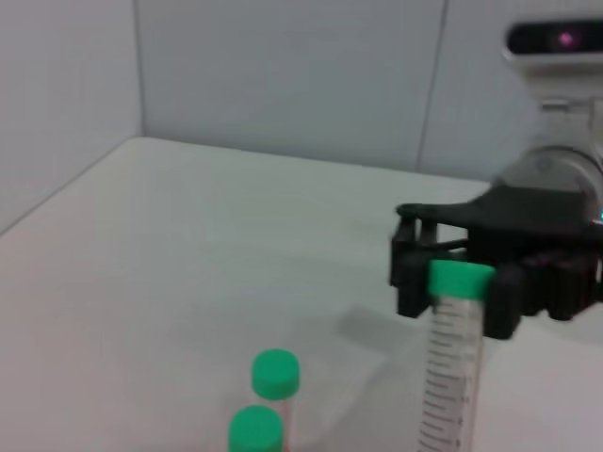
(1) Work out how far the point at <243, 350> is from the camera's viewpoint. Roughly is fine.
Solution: The point at <243, 350> is at a depth of 42 centimeters.
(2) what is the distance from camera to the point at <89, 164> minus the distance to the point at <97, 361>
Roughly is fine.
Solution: Depth-wise, the point at <89, 164> exceeds the point at <97, 361> by 26 centimeters.
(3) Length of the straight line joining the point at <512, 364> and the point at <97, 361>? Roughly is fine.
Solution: A straight line from the point at <512, 364> to the point at <97, 361> would be 31 centimeters long.
